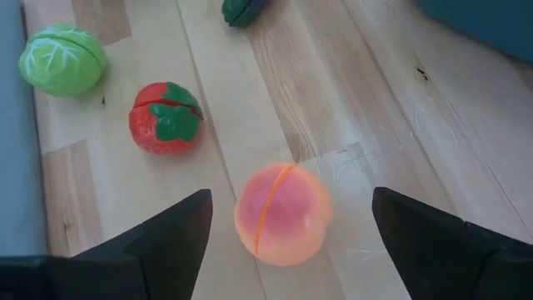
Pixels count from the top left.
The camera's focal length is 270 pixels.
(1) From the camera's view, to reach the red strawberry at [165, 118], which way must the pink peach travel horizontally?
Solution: Left.
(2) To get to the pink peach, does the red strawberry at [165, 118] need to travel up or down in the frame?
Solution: Down.
